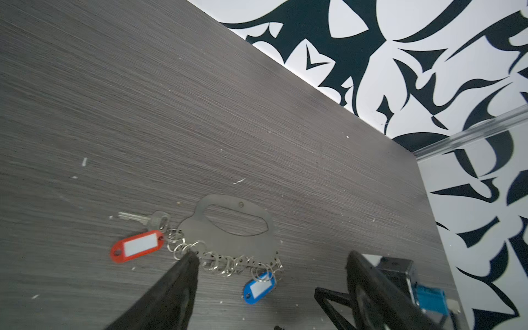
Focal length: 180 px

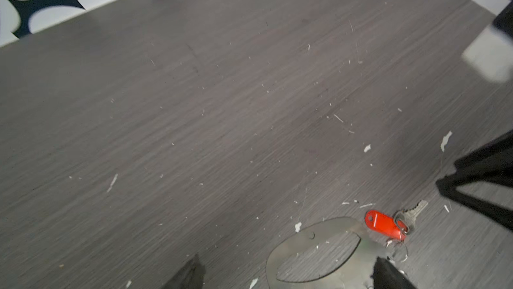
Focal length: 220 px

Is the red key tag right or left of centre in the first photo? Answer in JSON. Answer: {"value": "left"}
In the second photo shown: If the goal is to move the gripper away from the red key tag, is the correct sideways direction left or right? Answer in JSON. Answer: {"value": "left"}
